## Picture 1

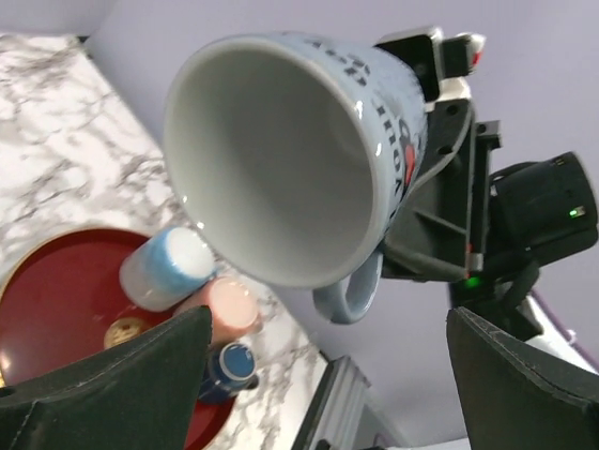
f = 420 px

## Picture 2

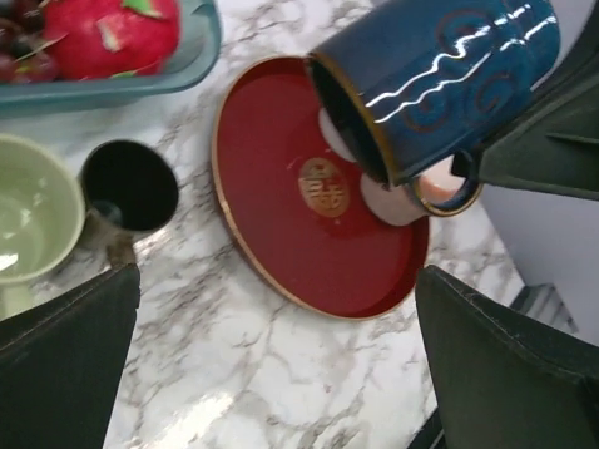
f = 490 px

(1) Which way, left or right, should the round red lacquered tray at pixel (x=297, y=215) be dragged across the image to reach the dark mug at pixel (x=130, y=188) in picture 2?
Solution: Left
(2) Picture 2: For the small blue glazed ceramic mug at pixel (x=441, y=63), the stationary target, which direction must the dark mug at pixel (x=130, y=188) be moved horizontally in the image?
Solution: Right
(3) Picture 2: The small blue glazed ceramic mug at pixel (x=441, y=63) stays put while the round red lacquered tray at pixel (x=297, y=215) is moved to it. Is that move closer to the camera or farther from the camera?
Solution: Closer
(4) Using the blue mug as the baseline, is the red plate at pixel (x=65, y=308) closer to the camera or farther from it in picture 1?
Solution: Farther
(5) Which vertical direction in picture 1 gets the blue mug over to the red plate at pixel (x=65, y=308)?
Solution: Down
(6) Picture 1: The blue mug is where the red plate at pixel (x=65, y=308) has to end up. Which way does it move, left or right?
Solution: Right
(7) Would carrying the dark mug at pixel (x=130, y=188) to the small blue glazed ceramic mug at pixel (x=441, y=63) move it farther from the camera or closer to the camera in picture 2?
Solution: Closer
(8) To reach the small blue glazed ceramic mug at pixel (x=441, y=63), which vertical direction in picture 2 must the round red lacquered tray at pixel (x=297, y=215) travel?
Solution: Up
